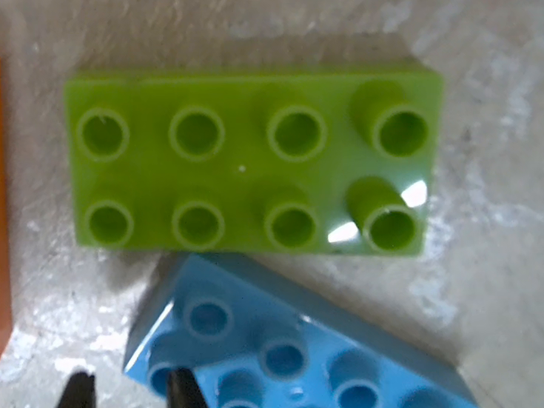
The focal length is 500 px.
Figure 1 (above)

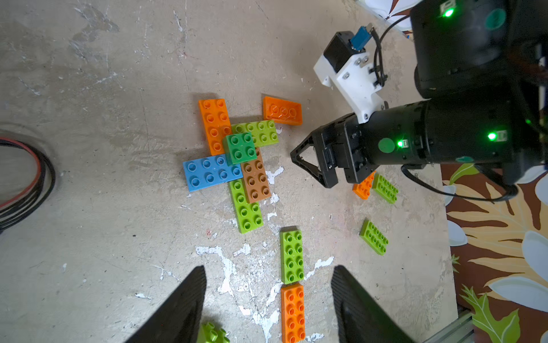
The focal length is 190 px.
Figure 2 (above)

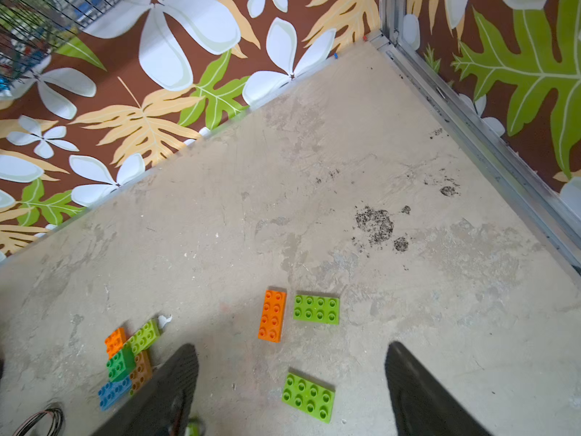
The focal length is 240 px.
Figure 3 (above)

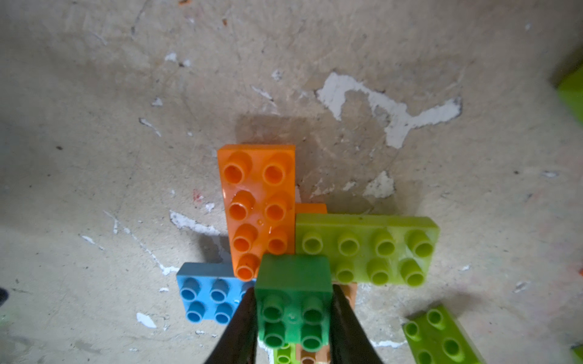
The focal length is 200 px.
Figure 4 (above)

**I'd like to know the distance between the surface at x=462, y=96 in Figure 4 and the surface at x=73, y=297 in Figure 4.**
10.5 in

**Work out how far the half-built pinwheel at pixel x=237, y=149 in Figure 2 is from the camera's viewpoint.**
8.7 in

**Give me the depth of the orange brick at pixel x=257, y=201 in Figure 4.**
3.4 in

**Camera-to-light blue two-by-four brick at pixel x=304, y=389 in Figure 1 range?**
4.4 in

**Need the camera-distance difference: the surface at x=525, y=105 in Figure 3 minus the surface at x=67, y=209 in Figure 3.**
-12.4 in

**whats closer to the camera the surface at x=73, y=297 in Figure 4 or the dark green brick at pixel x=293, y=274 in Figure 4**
the dark green brick at pixel x=293, y=274 in Figure 4

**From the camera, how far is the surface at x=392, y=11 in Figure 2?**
20.4 in

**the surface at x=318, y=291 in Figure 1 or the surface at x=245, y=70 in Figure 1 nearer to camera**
the surface at x=245, y=70 in Figure 1

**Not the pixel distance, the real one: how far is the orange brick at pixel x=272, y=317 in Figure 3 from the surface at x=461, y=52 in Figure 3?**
18.8 in

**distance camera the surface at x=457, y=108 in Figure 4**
3.5 in

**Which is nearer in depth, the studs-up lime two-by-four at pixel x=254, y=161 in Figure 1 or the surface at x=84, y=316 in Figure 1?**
the studs-up lime two-by-four at pixel x=254, y=161 in Figure 1

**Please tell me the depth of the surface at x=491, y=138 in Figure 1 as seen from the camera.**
4.2 in

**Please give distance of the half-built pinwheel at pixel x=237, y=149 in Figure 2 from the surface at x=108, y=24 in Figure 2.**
7.4 in

